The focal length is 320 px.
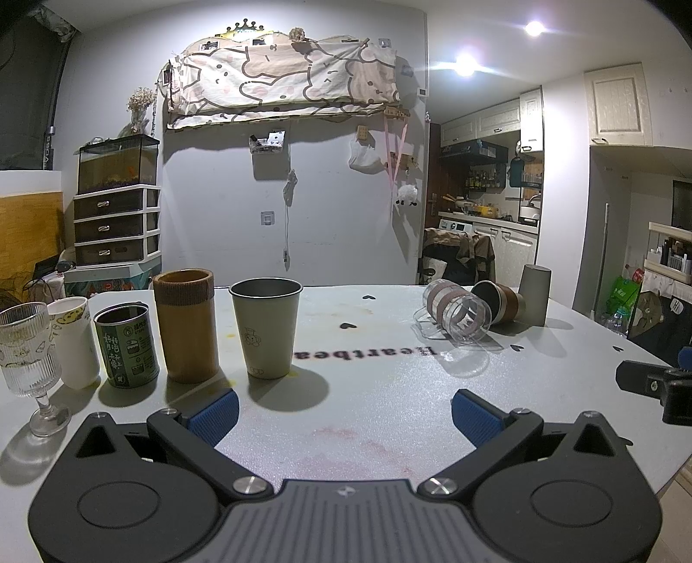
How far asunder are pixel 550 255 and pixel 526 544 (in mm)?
2121

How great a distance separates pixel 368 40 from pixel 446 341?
129.1 cm

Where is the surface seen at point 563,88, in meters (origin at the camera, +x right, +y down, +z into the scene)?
(1.337, -1.397, 1.265)

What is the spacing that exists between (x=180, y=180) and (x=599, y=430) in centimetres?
135.6

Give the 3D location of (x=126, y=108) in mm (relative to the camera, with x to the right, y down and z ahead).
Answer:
(-914, -863, 895)

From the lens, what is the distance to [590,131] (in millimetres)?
1171

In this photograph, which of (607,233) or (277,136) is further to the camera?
(607,233)

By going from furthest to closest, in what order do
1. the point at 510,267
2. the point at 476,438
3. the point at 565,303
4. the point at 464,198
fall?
the point at 464,198 > the point at 510,267 > the point at 565,303 > the point at 476,438

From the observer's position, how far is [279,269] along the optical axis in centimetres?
126.6

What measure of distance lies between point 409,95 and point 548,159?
114.6 centimetres

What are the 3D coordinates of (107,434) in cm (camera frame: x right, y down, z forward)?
(-6.7, 3.3, 6.9)

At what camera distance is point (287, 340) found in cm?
34.2

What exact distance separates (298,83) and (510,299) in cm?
108.6

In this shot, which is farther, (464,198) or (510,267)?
(464,198)

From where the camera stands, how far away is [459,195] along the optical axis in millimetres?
3259

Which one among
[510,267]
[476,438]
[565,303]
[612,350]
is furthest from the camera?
[510,267]

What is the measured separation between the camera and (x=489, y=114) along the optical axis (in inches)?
85.21

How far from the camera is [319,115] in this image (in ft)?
3.450

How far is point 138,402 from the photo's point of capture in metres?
0.278

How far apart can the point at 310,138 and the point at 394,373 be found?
1069 millimetres

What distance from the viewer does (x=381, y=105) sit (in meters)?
1.062

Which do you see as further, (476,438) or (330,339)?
(330,339)

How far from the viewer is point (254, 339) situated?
328 millimetres
